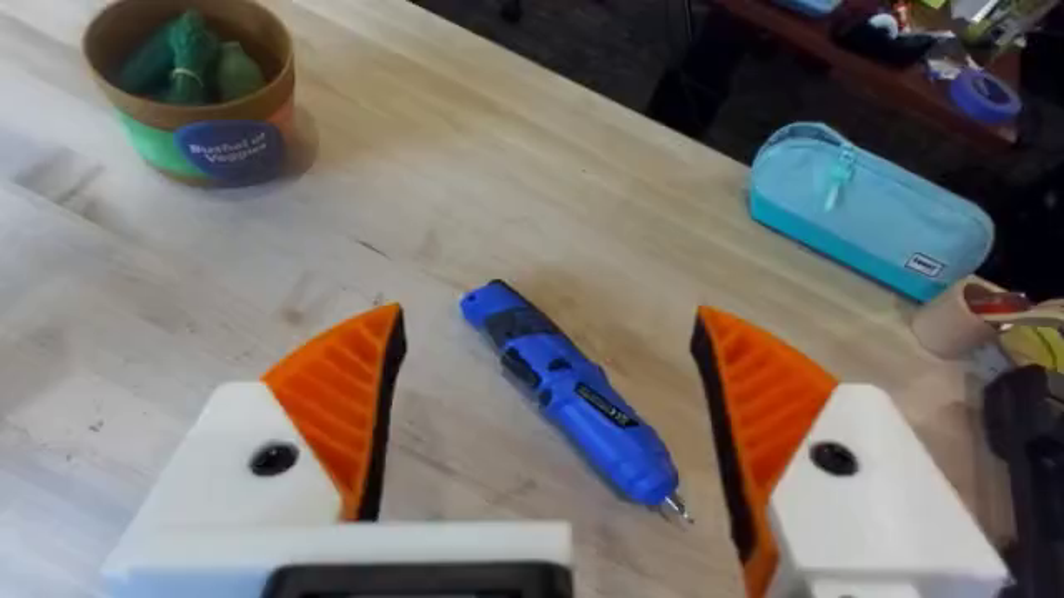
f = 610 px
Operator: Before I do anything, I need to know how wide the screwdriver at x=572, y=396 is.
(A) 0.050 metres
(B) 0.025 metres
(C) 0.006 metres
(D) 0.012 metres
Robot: (A)
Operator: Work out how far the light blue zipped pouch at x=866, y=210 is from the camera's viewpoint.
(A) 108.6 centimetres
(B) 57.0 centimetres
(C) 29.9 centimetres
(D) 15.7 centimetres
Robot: (B)
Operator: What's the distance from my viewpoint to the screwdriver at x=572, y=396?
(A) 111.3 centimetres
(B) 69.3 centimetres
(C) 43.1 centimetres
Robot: (C)
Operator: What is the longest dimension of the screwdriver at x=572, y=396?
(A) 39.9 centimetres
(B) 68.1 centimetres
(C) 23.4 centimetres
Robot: (C)
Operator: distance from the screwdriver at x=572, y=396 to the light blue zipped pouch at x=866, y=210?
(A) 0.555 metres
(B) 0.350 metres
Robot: (B)
